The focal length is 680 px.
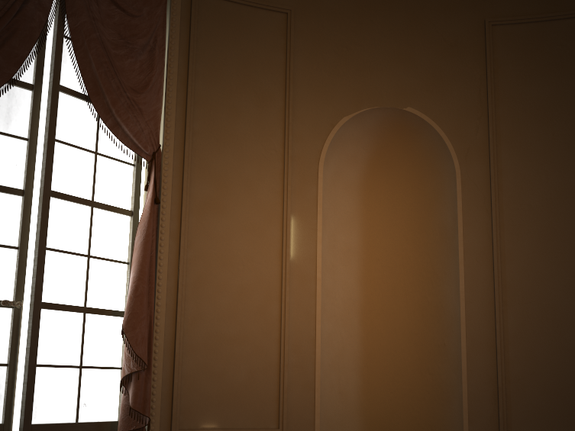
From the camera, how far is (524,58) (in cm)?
466

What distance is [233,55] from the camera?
4471 mm

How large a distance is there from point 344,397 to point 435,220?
138 centimetres

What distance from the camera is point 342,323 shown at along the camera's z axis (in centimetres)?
464

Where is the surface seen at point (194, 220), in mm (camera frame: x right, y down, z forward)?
(-563, 34, 4113)

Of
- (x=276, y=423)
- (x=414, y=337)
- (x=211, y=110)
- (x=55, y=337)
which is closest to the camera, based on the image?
(x=55, y=337)

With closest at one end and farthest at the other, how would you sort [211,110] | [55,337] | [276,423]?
[55,337]
[276,423]
[211,110]

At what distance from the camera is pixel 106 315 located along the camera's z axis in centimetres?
392

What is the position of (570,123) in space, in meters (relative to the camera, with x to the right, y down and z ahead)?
(1.86, -0.60, 4.47)

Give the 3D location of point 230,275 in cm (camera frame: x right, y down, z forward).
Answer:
(-35, 36, 413)

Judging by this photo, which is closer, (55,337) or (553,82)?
(55,337)

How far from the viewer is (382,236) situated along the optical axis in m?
4.88

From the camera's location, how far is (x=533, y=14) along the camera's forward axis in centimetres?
472

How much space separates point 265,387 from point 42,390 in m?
1.27

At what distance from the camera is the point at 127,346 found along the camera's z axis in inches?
148

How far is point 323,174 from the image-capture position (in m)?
4.64

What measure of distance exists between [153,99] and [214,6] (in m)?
0.81

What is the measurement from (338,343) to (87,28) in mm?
2523

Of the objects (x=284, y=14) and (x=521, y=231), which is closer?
(x=521, y=231)

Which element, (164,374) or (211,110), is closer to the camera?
(164,374)

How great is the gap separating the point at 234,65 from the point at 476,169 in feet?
5.70

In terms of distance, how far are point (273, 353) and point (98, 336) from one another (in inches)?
41.0

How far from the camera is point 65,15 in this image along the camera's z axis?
13.2ft
